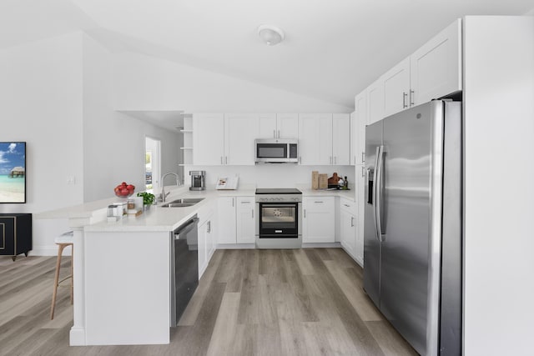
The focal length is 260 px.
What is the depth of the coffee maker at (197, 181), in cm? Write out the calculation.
Edges: (197, 170), (197, 190)
Real span ≈ 34.7 cm
Span in the image = 190 - 170 = 20 px
Depth = focal length × real span / span in the image = 260 × 34.7 / 20 = 451.1 cm
